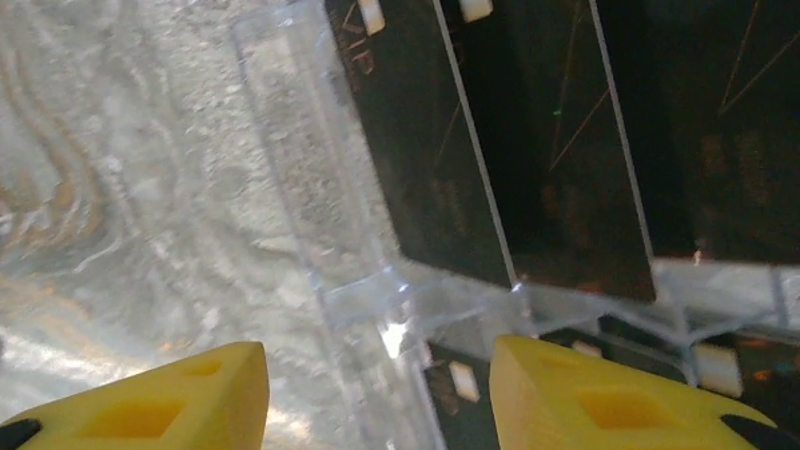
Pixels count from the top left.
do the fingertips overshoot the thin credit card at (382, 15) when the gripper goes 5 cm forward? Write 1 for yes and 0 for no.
0
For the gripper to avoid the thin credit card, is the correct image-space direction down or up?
Down
